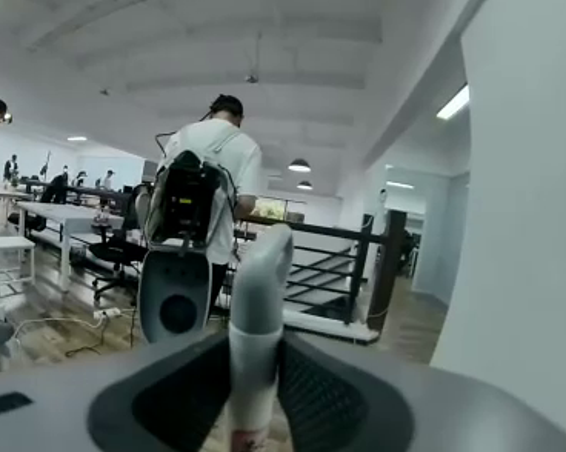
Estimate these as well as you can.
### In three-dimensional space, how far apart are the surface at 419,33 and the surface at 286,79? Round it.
Around 2.8 metres.

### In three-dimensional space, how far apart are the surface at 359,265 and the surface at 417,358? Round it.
Around 1.0 metres.

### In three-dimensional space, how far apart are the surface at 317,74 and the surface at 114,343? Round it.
Around 4.4 metres.

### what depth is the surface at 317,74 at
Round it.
Around 3.5 metres.

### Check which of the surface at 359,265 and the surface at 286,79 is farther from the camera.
The surface at 286,79.

